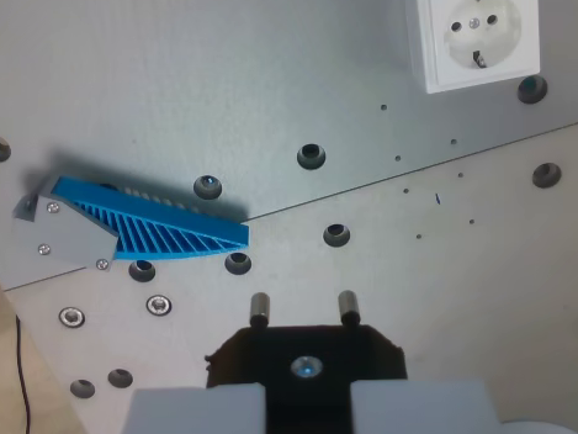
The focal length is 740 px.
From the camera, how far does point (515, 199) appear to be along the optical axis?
0.49 meters

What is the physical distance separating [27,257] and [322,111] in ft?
0.74

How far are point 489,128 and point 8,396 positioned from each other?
162.1 centimetres

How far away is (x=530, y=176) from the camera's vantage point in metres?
0.48

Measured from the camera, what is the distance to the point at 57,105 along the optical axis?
457 millimetres

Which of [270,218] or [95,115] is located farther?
[270,218]

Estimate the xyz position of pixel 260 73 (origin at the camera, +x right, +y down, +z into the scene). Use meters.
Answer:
(-0.017, -0.087, 0.448)

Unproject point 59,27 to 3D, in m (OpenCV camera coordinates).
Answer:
(-0.133, -0.110, 0.435)

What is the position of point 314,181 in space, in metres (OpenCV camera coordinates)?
(0.017, -0.023, 0.483)

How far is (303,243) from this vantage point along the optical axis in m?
0.51

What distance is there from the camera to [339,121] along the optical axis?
1.518 ft

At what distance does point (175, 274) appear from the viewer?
1.696ft

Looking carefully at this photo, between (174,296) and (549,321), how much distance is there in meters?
0.27

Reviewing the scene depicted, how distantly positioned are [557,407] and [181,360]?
0.29 metres

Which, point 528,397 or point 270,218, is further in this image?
point 528,397

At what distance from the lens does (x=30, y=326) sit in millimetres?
539

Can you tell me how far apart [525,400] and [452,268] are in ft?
0.45

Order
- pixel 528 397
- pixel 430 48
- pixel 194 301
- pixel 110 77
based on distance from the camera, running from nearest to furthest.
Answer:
pixel 430 48 → pixel 110 77 → pixel 194 301 → pixel 528 397

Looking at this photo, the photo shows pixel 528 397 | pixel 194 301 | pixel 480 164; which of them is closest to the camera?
pixel 480 164

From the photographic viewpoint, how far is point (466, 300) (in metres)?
0.53

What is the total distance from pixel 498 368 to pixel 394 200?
6.50 inches

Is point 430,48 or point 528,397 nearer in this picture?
point 430,48

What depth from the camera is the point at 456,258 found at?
51.3cm
